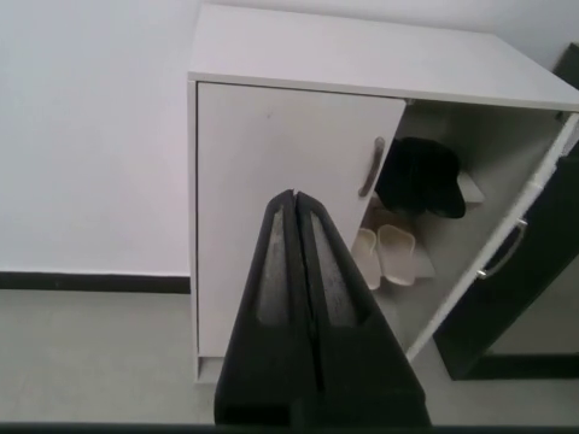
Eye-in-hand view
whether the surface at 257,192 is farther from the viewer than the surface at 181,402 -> No
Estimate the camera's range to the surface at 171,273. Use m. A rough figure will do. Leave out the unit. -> 1.00
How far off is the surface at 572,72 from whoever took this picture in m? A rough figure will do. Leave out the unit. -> 0.71
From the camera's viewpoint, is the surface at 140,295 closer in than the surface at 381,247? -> No
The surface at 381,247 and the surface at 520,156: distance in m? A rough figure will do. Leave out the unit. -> 0.31
